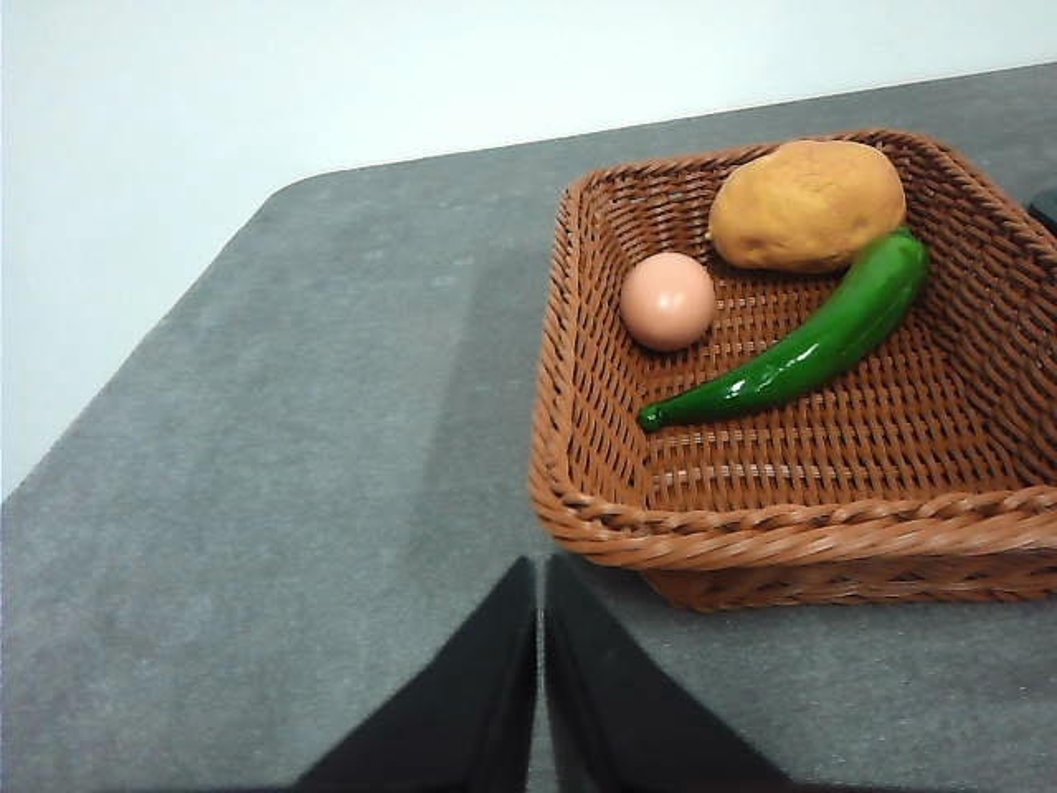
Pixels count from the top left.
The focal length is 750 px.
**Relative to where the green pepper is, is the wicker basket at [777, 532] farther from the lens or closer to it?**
closer

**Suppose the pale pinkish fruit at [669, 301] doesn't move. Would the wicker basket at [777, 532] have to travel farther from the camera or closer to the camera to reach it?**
farther

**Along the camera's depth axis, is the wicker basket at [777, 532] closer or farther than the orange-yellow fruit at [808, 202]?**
closer

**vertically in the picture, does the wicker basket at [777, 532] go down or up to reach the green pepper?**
up

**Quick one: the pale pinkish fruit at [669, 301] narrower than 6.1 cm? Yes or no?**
yes

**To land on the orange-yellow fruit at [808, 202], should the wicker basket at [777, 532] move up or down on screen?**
up

